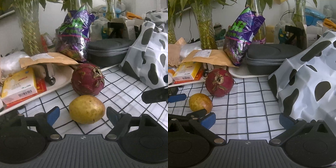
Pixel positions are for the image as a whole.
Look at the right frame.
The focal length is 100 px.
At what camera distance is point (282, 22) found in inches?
15.46

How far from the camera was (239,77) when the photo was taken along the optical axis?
29.8 centimetres

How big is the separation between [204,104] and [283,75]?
8.00 inches

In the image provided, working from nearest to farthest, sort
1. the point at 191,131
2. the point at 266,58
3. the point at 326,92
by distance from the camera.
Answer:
the point at 191,131 → the point at 326,92 → the point at 266,58

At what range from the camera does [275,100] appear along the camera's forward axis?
24.6cm

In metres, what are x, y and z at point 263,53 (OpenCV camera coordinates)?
(0.035, -0.093, 0.279)

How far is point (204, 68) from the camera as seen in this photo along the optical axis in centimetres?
34.8

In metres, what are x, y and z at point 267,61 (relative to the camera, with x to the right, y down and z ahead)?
(0.042, -0.064, 0.261)

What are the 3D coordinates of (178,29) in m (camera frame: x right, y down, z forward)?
(-0.748, -0.587, 0.672)

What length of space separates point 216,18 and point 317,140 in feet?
3.183

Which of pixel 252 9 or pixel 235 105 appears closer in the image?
pixel 235 105

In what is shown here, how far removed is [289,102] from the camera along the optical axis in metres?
0.192

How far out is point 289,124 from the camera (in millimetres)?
95

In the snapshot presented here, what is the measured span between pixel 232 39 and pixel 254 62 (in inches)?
4.82

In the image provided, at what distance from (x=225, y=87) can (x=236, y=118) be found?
0.080m

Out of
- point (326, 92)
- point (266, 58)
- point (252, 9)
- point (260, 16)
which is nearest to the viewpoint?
point (326, 92)

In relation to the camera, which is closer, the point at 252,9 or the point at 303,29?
the point at 303,29

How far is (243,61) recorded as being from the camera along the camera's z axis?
1.174 feet

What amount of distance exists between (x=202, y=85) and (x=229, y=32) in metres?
0.207

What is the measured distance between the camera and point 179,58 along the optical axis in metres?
0.343

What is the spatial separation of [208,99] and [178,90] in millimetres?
179

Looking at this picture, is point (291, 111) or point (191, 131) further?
point (291, 111)

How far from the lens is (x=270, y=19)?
0.753 meters
